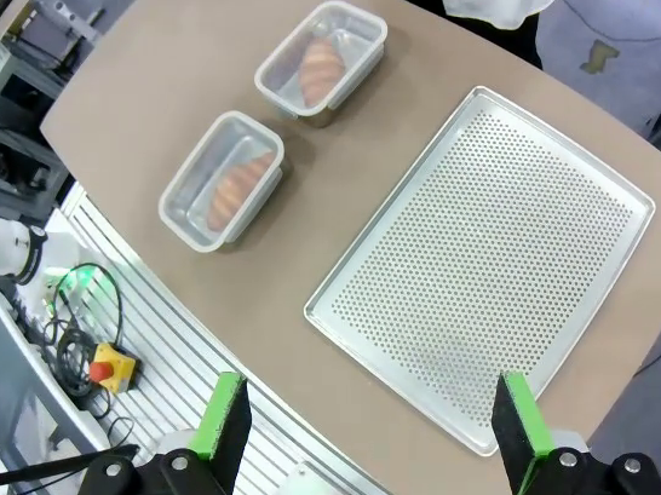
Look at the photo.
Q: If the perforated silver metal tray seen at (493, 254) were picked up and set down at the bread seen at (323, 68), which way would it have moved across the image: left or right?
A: Left.
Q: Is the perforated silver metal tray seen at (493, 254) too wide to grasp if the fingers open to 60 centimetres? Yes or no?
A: No.
